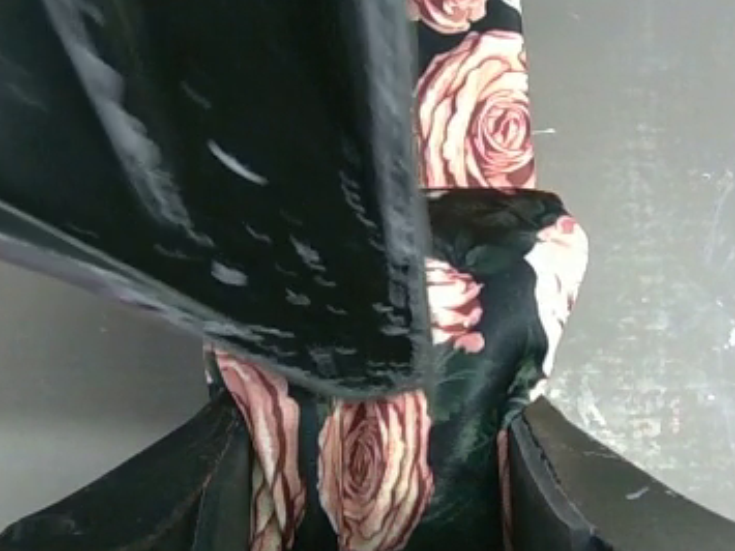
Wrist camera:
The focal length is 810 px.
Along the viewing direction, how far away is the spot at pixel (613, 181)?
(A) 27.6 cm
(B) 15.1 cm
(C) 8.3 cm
B

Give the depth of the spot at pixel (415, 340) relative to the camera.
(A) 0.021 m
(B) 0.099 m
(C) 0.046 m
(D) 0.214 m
B

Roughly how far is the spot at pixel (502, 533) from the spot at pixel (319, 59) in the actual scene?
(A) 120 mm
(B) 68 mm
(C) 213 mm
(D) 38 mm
B

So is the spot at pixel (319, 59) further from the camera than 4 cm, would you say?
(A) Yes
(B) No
A

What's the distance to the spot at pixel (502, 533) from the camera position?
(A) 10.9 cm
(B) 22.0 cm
A

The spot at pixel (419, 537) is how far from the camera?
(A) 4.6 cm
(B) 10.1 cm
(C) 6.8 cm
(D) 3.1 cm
B

